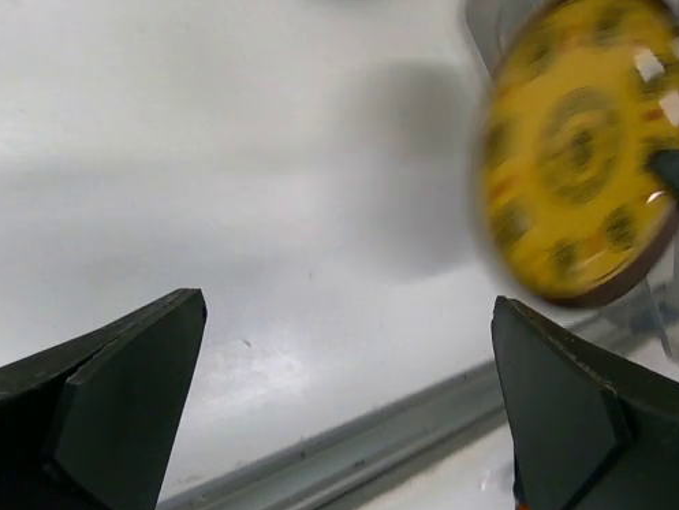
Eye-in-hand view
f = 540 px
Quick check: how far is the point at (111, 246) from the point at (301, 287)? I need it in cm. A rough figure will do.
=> About 12 centimeters.
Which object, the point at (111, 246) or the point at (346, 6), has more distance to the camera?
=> The point at (346, 6) is farther.
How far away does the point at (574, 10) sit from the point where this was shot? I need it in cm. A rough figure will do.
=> The depth is 22 centimeters.
